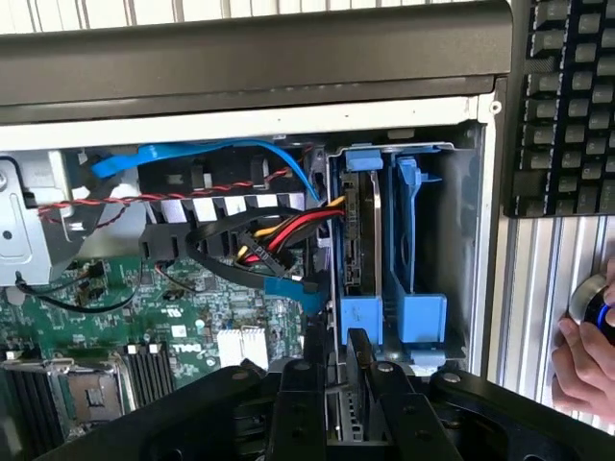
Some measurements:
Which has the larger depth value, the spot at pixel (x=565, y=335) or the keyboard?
the spot at pixel (x=565, y=335)

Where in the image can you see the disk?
(x=354, y=235)

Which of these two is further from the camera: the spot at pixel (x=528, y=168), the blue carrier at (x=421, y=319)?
the spot at pixel (x=528, y=168)

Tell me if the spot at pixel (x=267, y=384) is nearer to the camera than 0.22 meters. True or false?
true

